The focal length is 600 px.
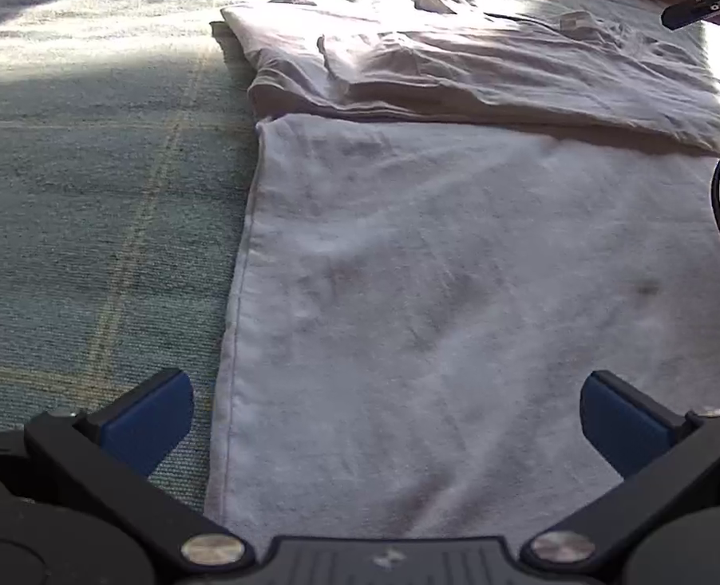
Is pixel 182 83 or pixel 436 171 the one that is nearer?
pixel 436 171

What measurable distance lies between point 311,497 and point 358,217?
0.119 meters

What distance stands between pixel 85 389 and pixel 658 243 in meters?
0.244

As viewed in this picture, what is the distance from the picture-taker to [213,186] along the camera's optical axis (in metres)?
0.243

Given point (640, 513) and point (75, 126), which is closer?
point (640, 513)

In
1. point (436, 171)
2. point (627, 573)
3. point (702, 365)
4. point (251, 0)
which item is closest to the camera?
point (627, 573)

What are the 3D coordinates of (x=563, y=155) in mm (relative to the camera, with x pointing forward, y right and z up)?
(290, 105, 70)

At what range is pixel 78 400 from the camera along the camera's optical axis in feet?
0.548

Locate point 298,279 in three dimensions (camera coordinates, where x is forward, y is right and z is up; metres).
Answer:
(0.213, -0.022, 0.004)

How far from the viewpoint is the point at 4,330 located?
179 millimetres

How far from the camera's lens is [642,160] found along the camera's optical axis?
0.985 ft

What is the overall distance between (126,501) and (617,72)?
414 millimetres

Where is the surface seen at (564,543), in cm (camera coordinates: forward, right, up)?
(6.3, 2.4, -3.0)

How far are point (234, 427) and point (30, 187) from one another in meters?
0.148

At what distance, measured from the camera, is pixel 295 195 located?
24.1 cm

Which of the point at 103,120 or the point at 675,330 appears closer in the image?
the point at 675,330

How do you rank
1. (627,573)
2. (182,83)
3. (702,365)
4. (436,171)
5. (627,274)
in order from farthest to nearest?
(182,83) → (436,171) → (627,274) → (702,365) → (627,573)

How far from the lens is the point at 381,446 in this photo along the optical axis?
0.567 feet

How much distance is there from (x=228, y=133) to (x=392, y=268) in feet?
0.358

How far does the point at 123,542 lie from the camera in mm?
62

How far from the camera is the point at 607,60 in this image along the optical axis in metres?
0.387

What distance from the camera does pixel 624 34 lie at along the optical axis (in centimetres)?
44.7
